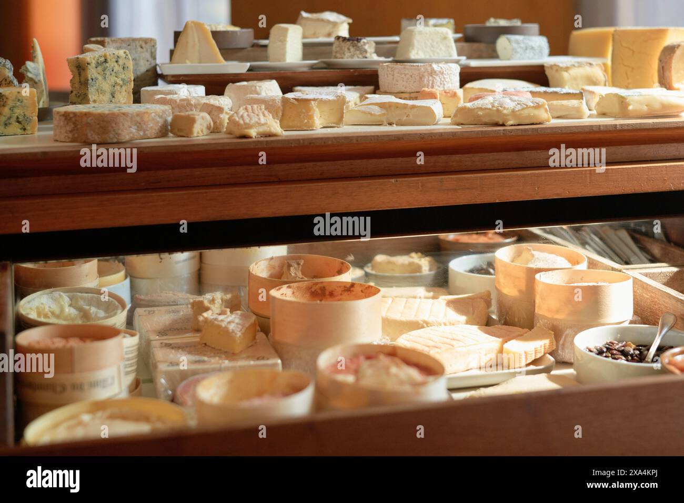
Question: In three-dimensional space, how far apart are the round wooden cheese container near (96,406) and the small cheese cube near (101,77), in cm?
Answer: ~46.4 centimetres

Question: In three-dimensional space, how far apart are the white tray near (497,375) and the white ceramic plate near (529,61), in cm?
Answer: ~66.6 centimetres

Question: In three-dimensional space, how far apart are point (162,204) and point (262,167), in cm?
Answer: ~10.8 centimetres

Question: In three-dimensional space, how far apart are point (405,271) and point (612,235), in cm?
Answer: ~26.9 centimetres

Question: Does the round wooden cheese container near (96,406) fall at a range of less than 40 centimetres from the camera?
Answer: no

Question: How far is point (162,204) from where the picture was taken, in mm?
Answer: ~1109 millimetres

